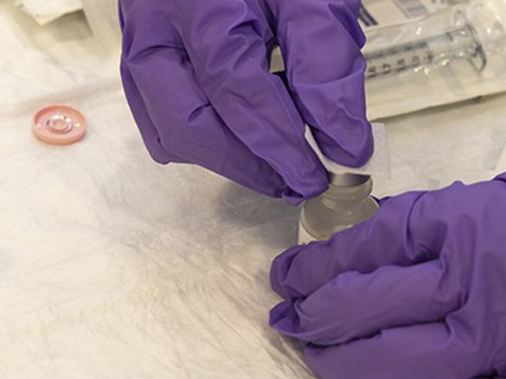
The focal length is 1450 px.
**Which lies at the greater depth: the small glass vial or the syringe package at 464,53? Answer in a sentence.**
My answer is the syringe package.

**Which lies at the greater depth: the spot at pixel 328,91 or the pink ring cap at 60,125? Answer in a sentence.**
My answer is the pink ring cap at 60,125.

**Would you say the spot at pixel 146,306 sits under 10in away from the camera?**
No

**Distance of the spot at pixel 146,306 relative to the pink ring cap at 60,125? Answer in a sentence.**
My estimate is 4in.

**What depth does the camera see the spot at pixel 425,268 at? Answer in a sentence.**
It's roughly 17in from the lens.

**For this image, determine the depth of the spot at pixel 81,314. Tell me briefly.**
Approximately 18in.

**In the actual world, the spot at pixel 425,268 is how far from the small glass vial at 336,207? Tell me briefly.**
Around 2in.

